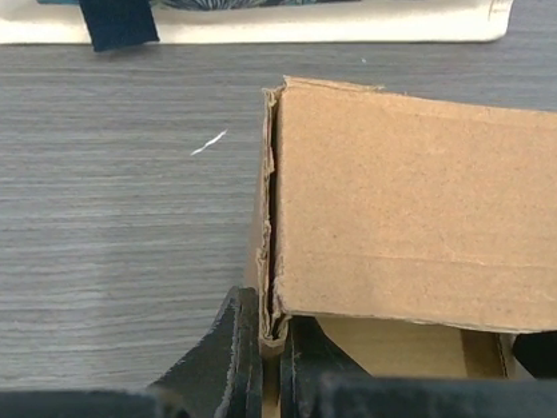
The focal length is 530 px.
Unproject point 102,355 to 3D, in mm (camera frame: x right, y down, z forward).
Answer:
(-79, 66, 231)

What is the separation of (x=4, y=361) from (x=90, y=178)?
0.325 ft

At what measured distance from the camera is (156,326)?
9.45 inches

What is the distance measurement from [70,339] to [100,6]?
0.175m

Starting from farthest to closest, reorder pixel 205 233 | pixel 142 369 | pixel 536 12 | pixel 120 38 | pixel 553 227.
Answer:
pixel 536 12, pixel 120 38, pixel 205 233, pixel 142 369, pixel 553 227

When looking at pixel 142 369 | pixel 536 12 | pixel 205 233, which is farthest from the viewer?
pixel 536 12

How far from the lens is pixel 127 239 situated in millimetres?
260

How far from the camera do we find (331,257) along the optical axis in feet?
0.310

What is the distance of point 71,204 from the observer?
0.877ft

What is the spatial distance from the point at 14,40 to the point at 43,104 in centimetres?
5.1

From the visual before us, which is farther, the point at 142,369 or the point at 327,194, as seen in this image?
the point at 142,369

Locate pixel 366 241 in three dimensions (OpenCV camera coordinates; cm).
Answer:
(1.6, 0.6, 9.7)

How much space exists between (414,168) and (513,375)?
127mm

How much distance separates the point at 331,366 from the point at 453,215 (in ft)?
0.123

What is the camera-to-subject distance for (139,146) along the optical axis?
0.288 metres

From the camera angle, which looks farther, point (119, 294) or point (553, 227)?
point (119, 294)

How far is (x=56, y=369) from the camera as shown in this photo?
8.95 inches

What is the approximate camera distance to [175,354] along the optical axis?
0.234 metres

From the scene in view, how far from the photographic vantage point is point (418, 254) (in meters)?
0.096

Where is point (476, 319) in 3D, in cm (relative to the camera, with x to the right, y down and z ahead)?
(3.4, 1.9, 8.9)

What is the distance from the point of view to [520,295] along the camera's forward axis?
0.302ft

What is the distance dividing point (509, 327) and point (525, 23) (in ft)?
1.086

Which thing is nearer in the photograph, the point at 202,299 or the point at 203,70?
the point at 202,299
